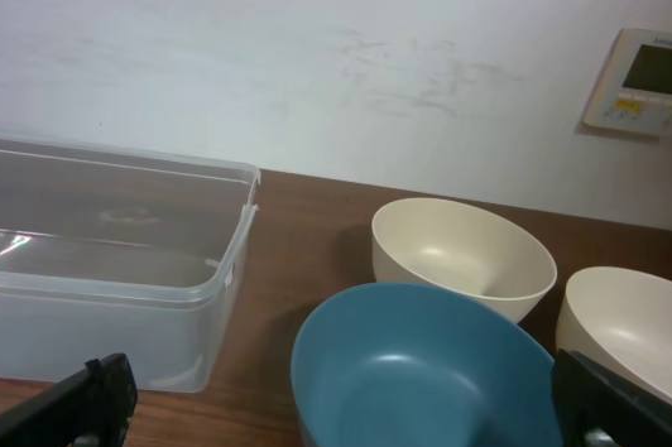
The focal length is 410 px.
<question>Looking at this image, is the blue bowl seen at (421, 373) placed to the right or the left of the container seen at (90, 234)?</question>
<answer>right</answer>
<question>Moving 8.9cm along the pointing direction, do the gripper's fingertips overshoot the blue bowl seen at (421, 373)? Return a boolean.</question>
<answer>false</answer>
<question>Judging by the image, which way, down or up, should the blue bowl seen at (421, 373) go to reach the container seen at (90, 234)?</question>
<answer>up</answer>
